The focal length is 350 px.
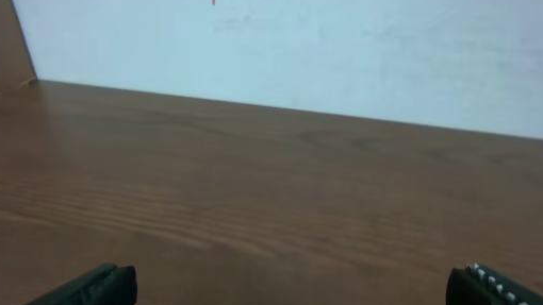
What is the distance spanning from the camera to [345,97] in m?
0.594

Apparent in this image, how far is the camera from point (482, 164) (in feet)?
1.589

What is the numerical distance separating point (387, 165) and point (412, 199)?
77 millimetres

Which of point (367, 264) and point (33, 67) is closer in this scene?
point (367, 264)

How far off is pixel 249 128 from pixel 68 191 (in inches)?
10.11

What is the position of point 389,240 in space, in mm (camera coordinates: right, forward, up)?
(119, 342, -90)

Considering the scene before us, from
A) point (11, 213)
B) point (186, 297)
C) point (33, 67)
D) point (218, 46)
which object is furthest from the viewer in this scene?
point (33, 67)

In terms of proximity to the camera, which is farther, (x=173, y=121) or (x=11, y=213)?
(x=173, y=121)

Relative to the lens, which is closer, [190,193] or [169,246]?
[169,246]

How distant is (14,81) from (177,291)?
1.868 ft

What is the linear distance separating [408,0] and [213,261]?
18.04 inches

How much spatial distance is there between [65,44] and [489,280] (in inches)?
28.69

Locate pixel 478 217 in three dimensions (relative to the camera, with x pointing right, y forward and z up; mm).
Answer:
(237, 378, -74)

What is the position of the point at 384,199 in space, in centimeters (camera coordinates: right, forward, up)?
(13.4, 40.0, -5.5)

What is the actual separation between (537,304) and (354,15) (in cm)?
52.8

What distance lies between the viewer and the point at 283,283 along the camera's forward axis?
29.3 cm

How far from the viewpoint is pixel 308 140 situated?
51.9cm

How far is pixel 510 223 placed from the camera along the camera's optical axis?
370mm

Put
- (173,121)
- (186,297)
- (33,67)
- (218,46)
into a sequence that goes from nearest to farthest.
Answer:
(186,297) → (173,121) → (218,46) → (33,67)

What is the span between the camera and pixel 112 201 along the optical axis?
0.377 metres

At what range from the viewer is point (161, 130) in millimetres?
523

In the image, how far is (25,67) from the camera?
653 mm

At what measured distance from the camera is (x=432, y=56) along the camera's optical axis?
0.538m
